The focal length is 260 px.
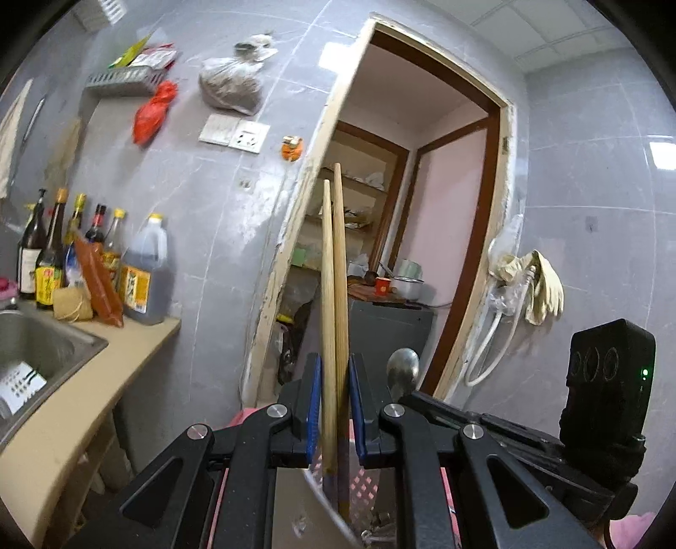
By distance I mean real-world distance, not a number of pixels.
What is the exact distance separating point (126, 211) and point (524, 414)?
133.6cm

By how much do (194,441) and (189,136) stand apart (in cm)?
70.6

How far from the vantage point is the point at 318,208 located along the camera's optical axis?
191.0cm

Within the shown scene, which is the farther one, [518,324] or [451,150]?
[451,150]

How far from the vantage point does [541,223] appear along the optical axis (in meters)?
0.720

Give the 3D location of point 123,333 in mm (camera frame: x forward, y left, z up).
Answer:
(398, 430, -79)

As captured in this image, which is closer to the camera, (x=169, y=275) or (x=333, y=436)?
(x=333, y=436)

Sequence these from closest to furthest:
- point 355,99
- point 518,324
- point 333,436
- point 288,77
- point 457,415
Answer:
point 333,436
point 457,415
point 288,77
point 518,324
point 355,99

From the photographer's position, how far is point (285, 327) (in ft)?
5.510

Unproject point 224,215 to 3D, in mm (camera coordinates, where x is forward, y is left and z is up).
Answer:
(572, 265, 191)

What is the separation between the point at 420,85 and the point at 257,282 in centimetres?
171.6

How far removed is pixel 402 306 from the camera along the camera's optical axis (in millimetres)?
1210

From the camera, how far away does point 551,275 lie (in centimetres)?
61.8

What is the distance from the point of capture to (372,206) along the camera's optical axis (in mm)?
2067

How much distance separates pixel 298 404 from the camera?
0.083m

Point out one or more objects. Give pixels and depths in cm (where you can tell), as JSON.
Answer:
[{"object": "sink", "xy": [38, 346]}, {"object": "counter", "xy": [96, 375]}, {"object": "chopsticks", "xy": [336, 295], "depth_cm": 13.2}]

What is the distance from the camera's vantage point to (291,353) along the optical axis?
1.676 meters

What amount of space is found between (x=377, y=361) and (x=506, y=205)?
0.888 metres
